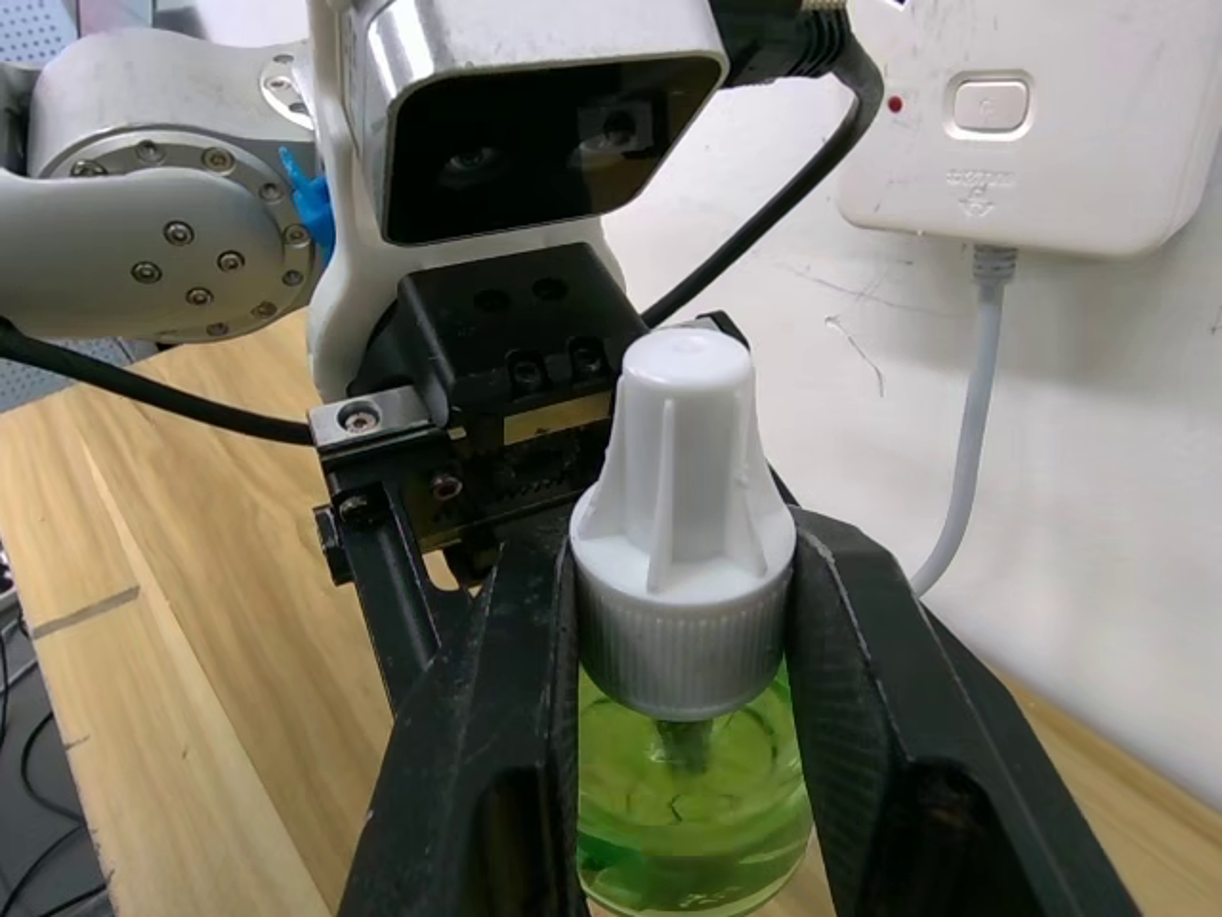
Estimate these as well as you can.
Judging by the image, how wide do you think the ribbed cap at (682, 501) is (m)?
0.024 m
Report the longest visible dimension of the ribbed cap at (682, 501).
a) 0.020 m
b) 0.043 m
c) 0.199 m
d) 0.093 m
b)
